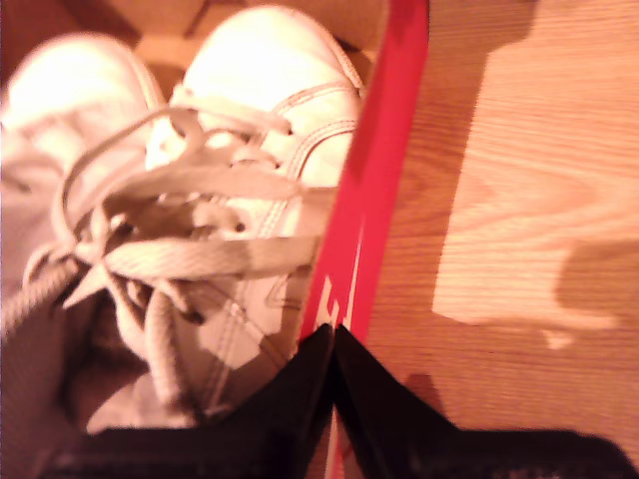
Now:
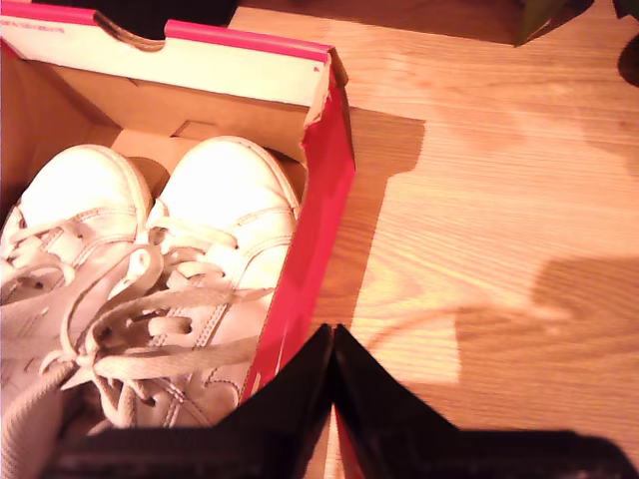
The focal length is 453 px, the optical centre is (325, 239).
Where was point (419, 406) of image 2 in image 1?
on the gripper
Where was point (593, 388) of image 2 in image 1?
out of view
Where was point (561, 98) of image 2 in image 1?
out of view
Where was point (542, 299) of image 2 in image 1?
out of view
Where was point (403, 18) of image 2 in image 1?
out of view
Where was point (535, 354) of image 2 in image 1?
out of view
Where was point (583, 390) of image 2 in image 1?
out of view
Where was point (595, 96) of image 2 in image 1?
out of view
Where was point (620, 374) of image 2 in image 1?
out of view
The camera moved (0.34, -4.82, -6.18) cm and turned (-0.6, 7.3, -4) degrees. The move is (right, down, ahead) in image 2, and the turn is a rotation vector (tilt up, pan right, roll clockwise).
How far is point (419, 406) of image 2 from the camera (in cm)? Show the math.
In image 1: it moves with the camera, so can't triangulate
Estimated depth ≈ 8.6 cm
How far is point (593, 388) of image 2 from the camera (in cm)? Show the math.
In image 1: out of view, so can't triangulate
Estimated depth ≈ 23.6 cm
